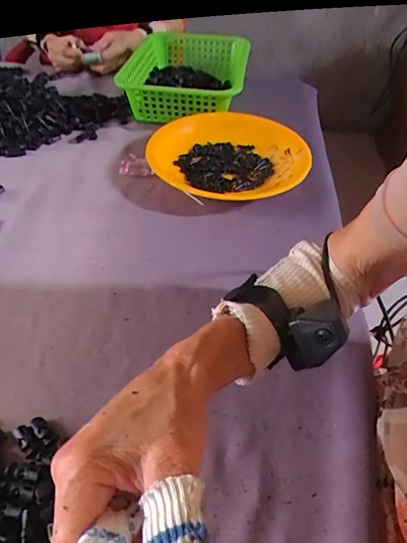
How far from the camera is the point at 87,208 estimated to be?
1.790ft

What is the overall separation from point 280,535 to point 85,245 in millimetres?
376

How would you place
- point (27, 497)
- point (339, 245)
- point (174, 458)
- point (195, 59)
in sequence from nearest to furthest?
point (174, 458), point (27, 497), point (339, 245), point (195, 59)

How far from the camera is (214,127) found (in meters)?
0.667

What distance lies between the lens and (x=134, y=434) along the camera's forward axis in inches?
7.22

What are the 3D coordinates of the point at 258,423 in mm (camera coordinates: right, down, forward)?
(49, 136, 354)

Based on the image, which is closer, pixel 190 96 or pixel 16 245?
pixel 16 245

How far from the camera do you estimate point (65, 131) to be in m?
0.700

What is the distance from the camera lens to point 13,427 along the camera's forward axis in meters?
0.345

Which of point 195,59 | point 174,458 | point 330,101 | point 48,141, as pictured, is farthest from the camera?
point 330,101

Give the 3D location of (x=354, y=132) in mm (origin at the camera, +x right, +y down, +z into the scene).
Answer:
(600, -553, 1571)

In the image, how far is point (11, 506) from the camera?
0.286 m

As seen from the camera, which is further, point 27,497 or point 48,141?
point 48,141

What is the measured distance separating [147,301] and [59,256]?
0.135m

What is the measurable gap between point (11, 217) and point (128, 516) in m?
0.462

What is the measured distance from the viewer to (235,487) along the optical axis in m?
0.317

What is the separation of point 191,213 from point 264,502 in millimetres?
367

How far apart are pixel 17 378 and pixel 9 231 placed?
22.3cm

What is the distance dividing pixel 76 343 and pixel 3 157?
0.398m

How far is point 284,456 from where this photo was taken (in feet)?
1.098

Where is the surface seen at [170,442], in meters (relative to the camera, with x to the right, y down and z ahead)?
(-0.015, 0.077, 0.179)

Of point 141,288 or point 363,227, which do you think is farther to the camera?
point 141,288

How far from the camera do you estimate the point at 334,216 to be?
62.1cm
